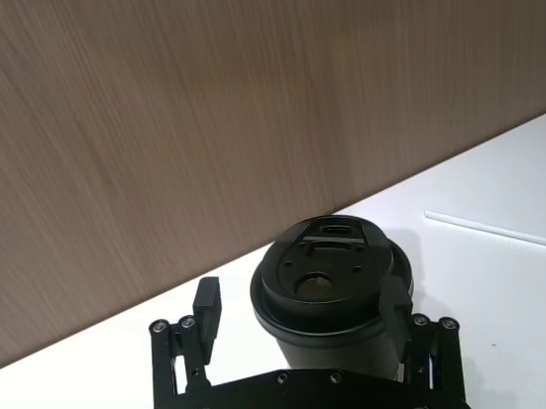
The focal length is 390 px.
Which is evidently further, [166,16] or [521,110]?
[521,110]

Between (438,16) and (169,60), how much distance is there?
0.957 ft

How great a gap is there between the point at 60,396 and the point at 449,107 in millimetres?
497

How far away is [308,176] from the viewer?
1.380 feet

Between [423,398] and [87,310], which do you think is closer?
[423,398]

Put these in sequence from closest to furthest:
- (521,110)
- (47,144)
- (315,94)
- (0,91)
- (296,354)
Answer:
(296,354) < (0,91) < (47,144) < (315,94) < (521,110)

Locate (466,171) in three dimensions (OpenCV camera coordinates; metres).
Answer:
(0.232, -0.039, 0.459)

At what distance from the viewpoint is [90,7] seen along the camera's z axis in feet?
0.939

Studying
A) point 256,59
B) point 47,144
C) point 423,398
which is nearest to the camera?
point 423,398

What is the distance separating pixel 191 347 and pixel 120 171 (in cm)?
23.2

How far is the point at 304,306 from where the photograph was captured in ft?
0.601

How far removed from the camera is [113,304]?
0.380 meters

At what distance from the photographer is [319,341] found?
0.180m

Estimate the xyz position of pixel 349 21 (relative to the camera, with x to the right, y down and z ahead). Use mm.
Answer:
(74, -177, 374)

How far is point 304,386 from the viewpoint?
0.110 m

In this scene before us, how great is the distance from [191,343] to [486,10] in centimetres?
48.7

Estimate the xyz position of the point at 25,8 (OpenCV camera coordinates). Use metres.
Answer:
(-0.169, -0.134, 0.271)

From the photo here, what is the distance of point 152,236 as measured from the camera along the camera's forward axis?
37.1cm

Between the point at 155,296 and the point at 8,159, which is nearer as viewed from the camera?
the point at 8,159

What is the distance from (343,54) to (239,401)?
0.352 meters

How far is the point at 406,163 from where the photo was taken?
47.6 centimetres

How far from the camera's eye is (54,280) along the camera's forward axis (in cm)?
34.8

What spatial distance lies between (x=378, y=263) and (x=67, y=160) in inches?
10.14
